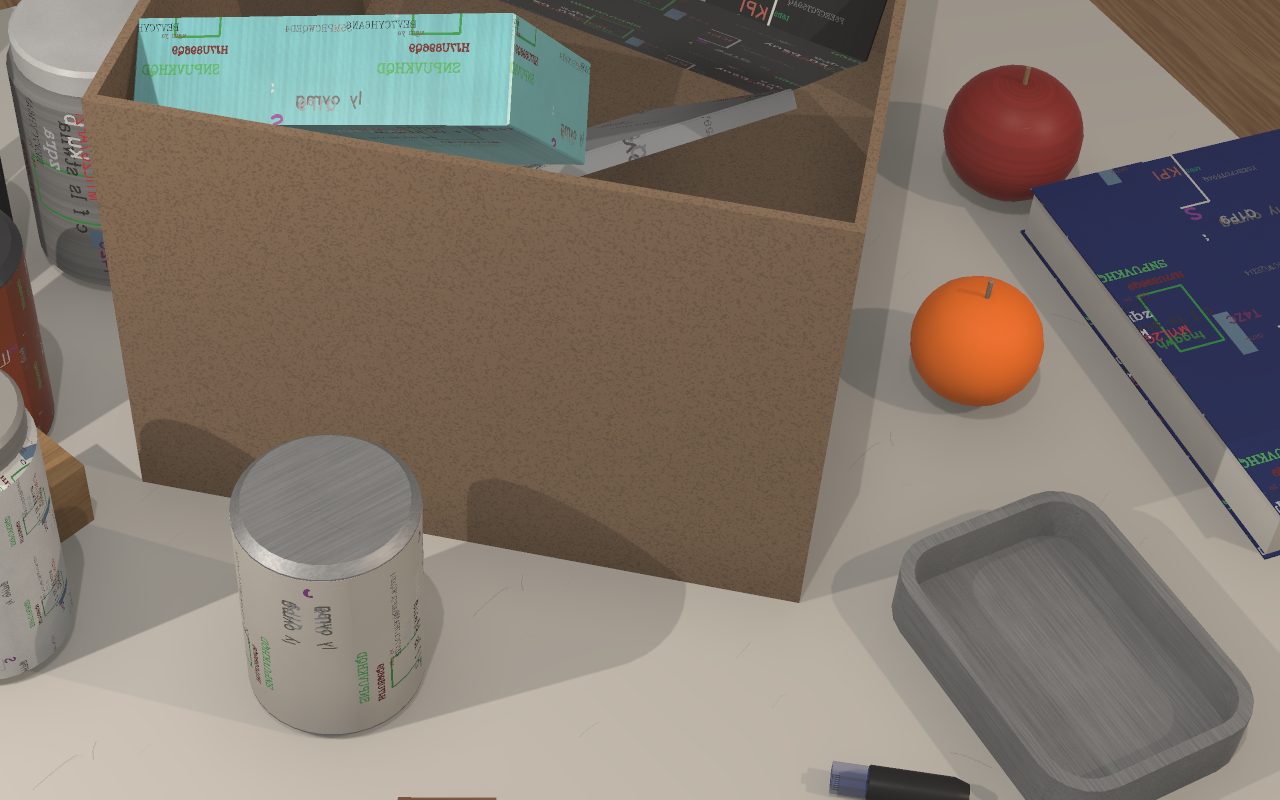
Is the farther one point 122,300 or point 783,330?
point 122,300

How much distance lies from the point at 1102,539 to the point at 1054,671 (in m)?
0.068

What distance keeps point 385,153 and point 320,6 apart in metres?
0.338

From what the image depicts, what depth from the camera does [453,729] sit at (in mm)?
913

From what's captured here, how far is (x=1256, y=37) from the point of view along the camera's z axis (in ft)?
9.187

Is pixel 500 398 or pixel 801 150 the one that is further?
pixel 801 150

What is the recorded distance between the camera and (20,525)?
85.7 centimetres

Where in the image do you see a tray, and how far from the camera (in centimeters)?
[1070,653], 95.4 centimeters

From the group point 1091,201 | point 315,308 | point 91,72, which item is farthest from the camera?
point 1091,201

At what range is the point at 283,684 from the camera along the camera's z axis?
2.899ft

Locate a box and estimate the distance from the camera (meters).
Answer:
[379,80], 0.835 meters

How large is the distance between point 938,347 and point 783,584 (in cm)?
14.4

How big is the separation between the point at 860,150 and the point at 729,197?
83 millimetres

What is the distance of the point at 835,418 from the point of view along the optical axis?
3.431 feet

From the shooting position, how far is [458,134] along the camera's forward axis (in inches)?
33.29

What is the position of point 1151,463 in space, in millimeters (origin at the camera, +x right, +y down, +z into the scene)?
(241, 30, 1038)

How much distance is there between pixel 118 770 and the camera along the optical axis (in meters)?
0.890

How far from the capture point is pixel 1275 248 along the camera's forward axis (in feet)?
3.613

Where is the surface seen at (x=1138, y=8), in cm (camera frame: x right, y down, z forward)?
(63.9, -50.2, 282.8)
